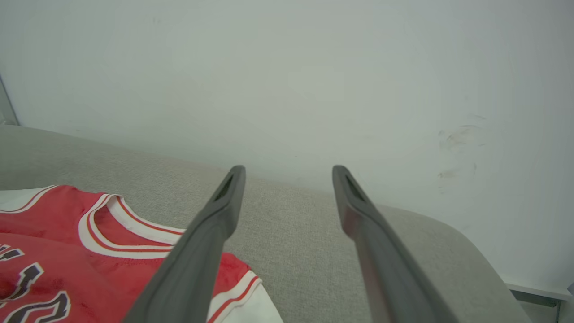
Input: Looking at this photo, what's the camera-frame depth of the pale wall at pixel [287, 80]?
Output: Around 50.7 cm
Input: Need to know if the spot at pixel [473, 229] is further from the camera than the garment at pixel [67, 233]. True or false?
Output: True
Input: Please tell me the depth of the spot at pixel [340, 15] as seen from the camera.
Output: Around 43.7 cm
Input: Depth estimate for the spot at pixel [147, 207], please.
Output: Around 28.9 cm
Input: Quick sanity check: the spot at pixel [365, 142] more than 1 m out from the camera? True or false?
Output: False
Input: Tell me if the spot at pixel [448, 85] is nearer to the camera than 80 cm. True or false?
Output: True
